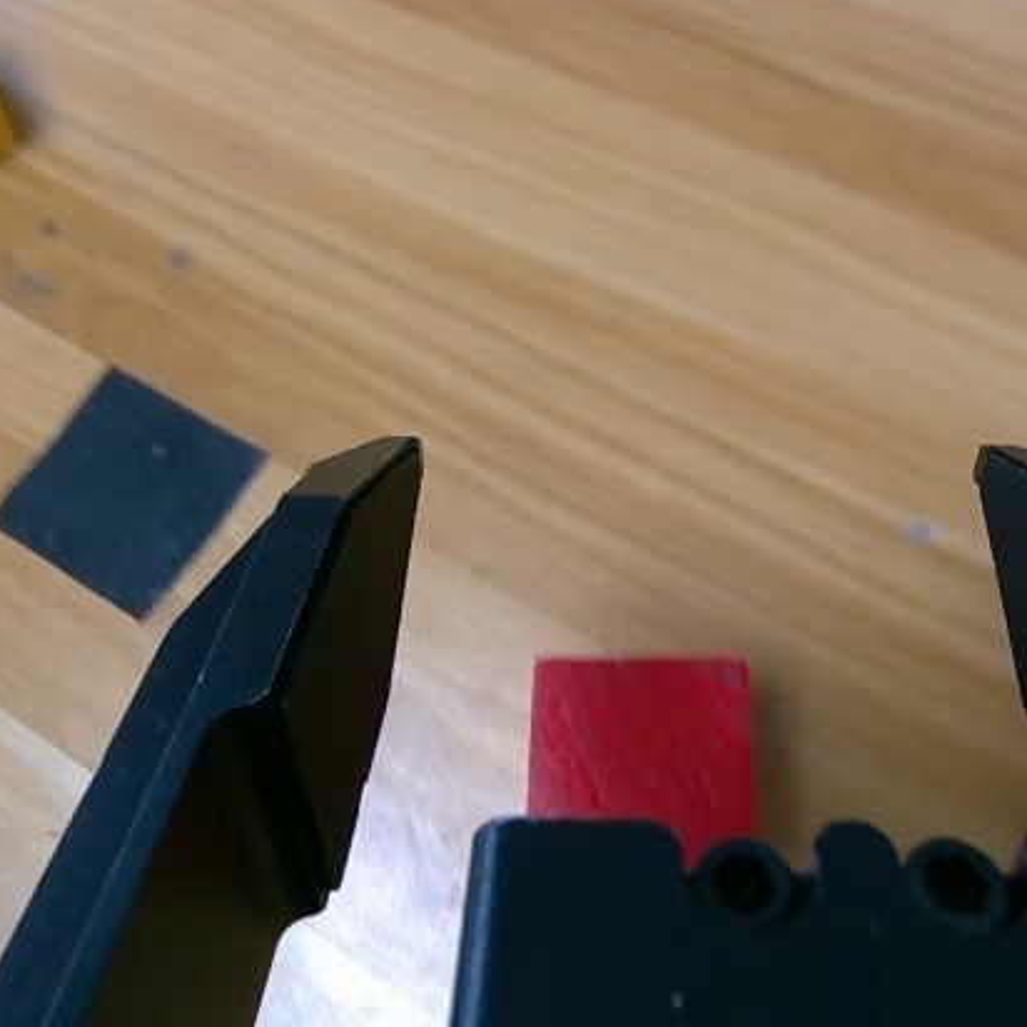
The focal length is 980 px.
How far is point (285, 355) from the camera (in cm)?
25.4
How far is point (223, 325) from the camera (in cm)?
25.9
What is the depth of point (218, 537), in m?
0.23
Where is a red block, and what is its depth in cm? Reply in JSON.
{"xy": [644, 739], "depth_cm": 17.2}
